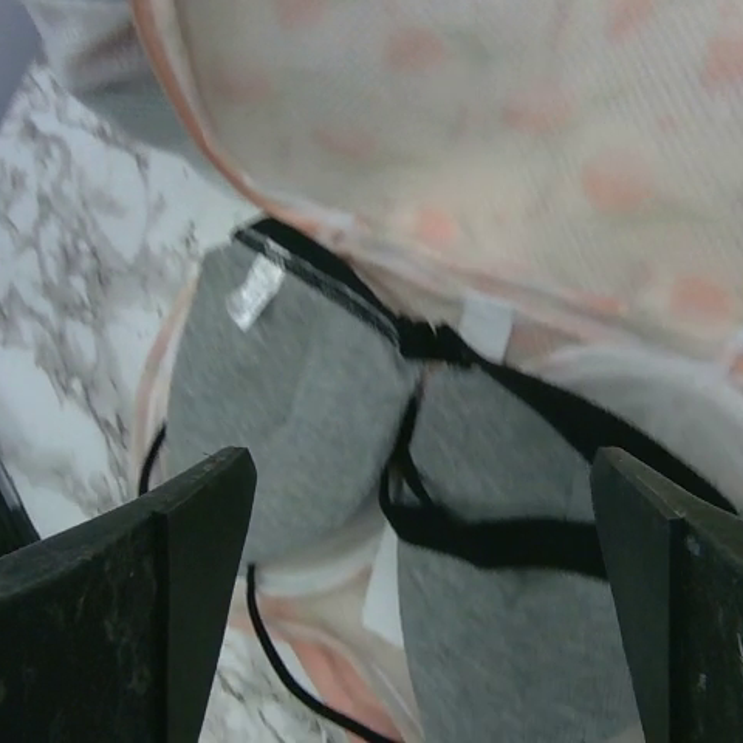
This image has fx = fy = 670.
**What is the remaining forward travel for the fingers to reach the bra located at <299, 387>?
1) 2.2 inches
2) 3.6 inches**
2

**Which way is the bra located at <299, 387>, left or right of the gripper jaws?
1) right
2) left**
2

